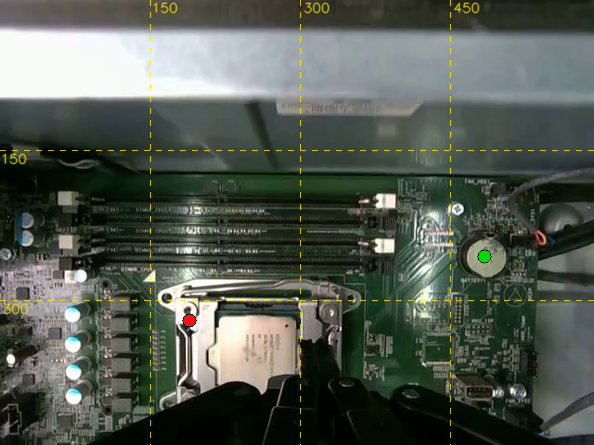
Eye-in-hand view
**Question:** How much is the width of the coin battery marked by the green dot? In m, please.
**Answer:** 0.02 meters wide.

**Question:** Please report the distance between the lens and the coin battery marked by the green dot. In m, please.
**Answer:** 0.18 meters, roughly.

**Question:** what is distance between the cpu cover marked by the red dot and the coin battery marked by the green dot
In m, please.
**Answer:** Estimated: 0.15 meters.

